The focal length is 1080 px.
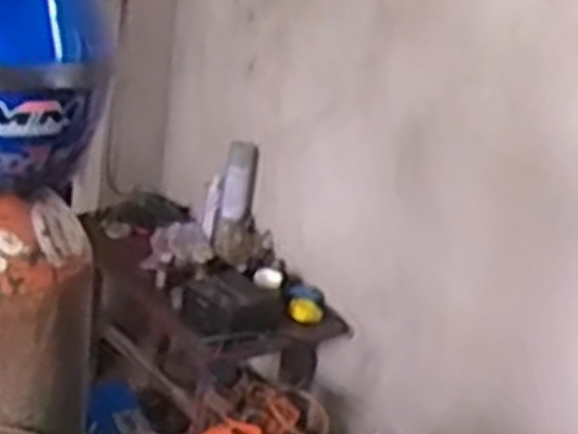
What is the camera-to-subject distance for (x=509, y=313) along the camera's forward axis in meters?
2.278

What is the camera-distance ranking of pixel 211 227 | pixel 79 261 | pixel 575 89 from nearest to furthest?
1. pixel 79 261
2. pixel 575 89
3. pixel 211 227

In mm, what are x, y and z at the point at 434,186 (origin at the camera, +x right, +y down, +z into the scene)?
(314, -65, 2367)

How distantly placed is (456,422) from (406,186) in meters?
0.531

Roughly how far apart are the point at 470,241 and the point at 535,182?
0.717ft

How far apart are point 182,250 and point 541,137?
101.2cm

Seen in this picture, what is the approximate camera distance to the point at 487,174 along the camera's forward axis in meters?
2.261

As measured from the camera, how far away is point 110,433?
2.407m

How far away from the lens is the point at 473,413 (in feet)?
7.764

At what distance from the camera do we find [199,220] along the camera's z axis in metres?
2.978

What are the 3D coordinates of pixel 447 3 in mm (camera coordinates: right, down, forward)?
(327, -442, 2287)

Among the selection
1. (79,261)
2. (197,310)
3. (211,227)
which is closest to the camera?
(79,261)

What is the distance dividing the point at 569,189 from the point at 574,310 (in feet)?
0.782

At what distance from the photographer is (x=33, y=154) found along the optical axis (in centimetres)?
99.0

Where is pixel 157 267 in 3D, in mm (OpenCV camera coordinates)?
(-324, 124, 2648)

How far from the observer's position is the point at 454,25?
89.56 inches

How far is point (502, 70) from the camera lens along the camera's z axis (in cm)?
220.2

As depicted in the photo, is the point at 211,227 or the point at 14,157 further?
the point at 211,227

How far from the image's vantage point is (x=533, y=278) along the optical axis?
2.216 meters

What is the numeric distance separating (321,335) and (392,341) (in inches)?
6.73

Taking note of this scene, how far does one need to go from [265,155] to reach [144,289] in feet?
1.629

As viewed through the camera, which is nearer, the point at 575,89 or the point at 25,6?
the point at 25,6

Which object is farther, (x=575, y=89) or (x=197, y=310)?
(x=197, y=310)
